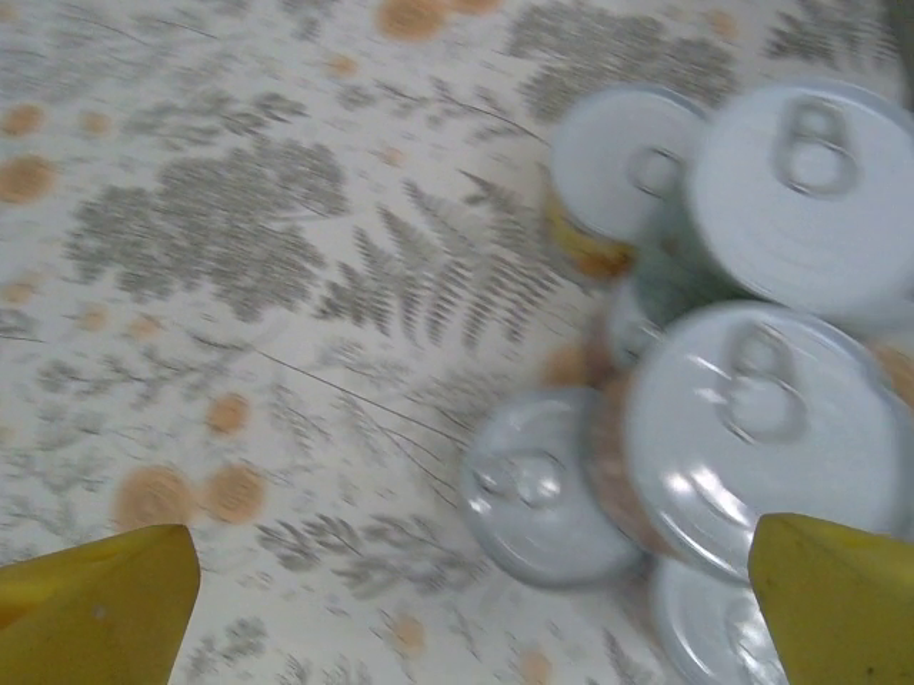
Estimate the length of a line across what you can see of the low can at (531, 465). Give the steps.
Actual size ≈ 6.9 cm
Endpoints: (511, 401), (569, 586)
Size in the image = √((569 - 511)² + (586 - 401)²) = 194 px
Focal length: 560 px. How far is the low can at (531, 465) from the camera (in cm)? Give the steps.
Distance from the camera = focal length × actual size / size in the image = 560 × 6.9 / 194 = 19.9 cm
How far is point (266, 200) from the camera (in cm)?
30.3
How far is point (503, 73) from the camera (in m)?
0.315
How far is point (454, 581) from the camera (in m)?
0.255
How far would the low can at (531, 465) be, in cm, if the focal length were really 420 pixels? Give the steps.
Distance from the camera = focal length × actual size / size in the image = 420 × 6.9 / 194 = 14.9 cm
